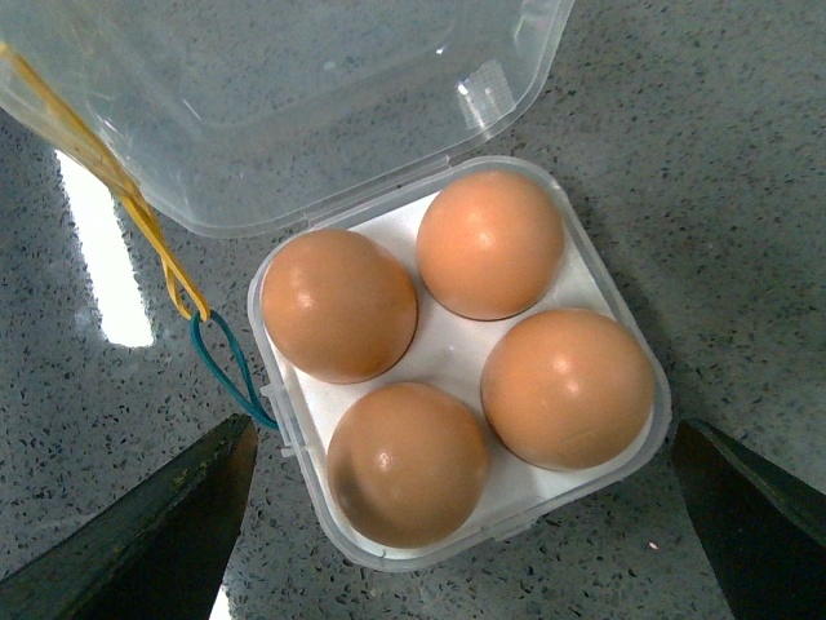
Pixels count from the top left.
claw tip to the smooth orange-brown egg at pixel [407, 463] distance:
2.3 cm
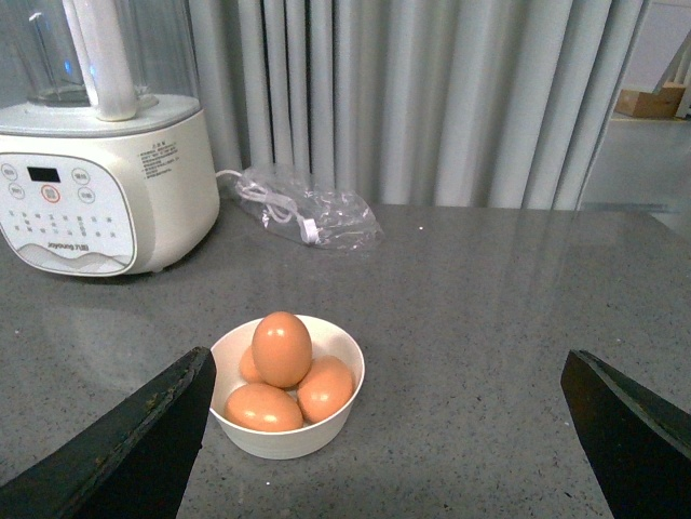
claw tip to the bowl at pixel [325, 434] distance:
20.8 cm
